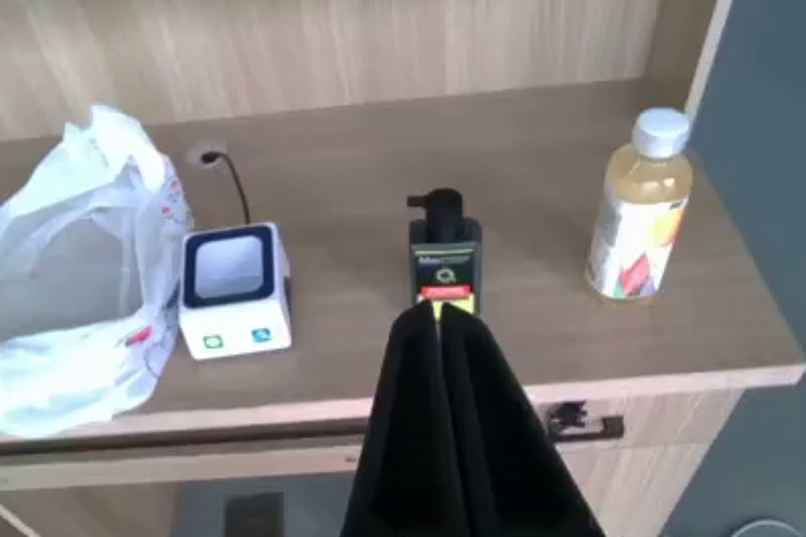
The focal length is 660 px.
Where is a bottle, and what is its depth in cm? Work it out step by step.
Position in the image: (649, 171)
Edge pixels: (604, 195), (681, 214)
Span in the image = √((681 − 604)² + (214 − 195)²) = 79 px
Actual span ≈ 5.9 cm
Depth = focal length × actual span / span in the image = 660 × 5.9 / 79 = 49.3 cm
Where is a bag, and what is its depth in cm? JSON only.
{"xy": [5, 302], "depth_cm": 65.2}
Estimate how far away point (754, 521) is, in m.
1.20
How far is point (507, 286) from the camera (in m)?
0.63
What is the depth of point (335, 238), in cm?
69.5
